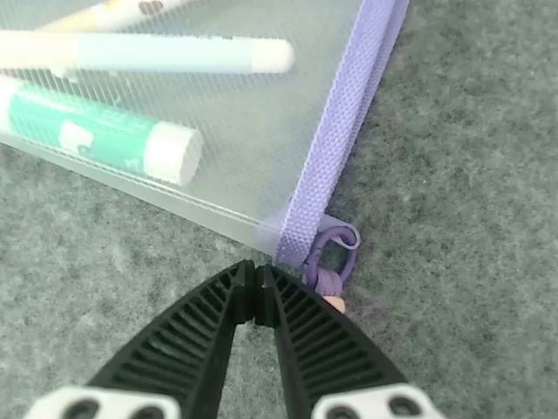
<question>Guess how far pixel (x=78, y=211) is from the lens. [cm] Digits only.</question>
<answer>14.5</answer>
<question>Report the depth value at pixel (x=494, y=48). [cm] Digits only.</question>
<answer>14.4</answer>
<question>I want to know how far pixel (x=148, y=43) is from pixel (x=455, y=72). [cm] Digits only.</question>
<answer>11.1</answer>
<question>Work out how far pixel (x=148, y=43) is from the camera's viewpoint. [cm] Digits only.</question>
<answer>14.0</answer>
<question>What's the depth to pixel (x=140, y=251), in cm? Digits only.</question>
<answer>14.2</answer>
